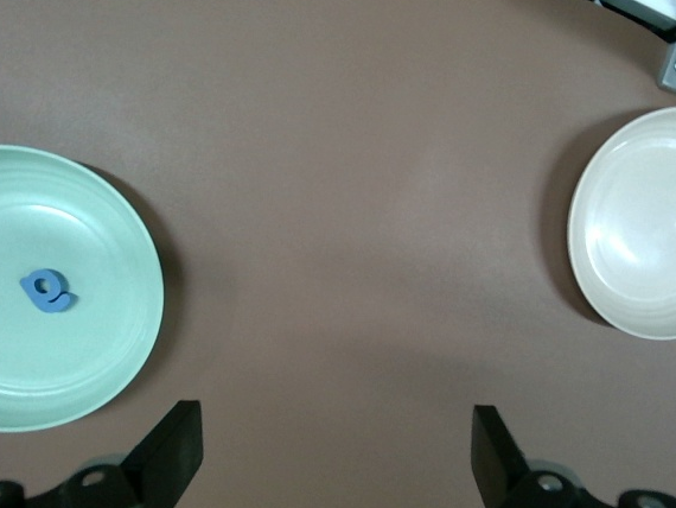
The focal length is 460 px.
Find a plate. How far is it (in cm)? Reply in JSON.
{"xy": [56, 217], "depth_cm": 33.2}
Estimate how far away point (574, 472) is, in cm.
42.8
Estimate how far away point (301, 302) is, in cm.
37.2
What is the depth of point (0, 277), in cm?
33.1
